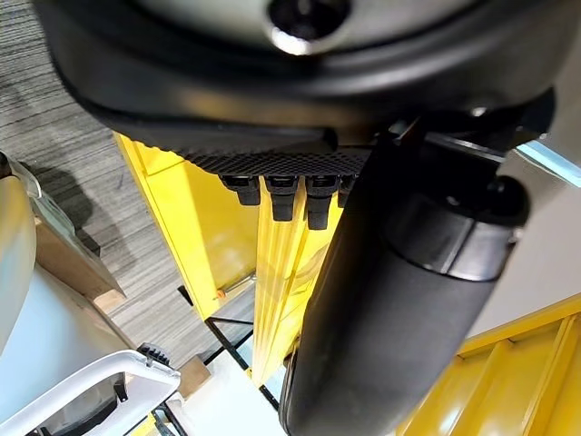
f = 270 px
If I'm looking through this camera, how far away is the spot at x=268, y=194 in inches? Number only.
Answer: 8.3
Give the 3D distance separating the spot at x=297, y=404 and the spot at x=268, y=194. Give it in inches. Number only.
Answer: 6.0
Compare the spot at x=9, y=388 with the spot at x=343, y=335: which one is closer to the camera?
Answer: spot at x=343, y=335
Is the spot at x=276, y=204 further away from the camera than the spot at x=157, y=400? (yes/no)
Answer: no
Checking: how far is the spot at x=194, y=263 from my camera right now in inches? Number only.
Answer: 35.4
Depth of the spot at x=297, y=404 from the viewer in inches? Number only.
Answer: 3.3
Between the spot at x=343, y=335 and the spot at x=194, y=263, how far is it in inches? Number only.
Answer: 36.0
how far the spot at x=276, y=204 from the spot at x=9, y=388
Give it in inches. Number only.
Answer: 17.4
